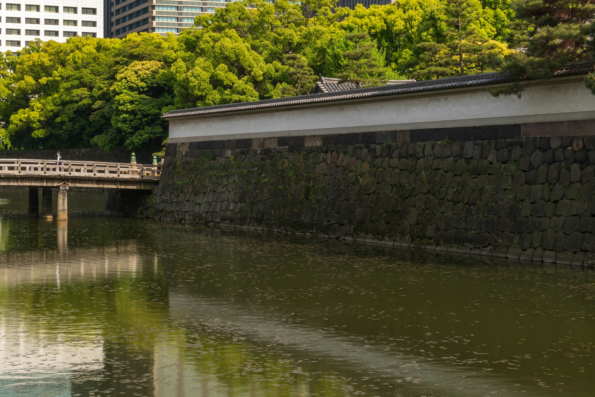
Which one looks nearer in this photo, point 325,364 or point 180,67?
point 325,364

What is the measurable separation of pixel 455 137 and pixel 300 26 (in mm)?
21270

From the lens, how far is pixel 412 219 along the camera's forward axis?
1178 inches

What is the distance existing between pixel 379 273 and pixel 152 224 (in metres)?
20.7

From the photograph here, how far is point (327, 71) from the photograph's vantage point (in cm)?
4852

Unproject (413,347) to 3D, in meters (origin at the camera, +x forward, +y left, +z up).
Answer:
(14.74, -1.84, -2.34)

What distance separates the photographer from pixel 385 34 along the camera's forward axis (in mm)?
50103

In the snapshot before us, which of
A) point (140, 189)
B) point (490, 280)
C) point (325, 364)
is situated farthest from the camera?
point (140, 189)

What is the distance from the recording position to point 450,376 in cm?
1276

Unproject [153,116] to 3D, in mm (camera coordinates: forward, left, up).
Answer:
(51668, 8317, 4756)

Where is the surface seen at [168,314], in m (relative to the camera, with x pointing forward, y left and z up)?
(18.22, 2.57, -2.28)

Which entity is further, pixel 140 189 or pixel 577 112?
pixel 140 189

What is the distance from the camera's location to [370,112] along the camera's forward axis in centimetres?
3244

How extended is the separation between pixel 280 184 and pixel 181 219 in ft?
24.8

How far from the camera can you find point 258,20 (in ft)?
157

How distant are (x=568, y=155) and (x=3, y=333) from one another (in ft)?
51.5

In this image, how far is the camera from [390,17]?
160 feet

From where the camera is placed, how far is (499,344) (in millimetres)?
14866

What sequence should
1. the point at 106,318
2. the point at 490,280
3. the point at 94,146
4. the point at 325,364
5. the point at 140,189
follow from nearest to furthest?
the point at 325,364
the point at 106,318
the point at 490,280
the point at 140,189
the point at 94,146

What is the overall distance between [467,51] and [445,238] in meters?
15.5

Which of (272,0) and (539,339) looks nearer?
(539,339)

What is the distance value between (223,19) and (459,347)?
36750mm

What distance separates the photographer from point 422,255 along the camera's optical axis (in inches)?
1077
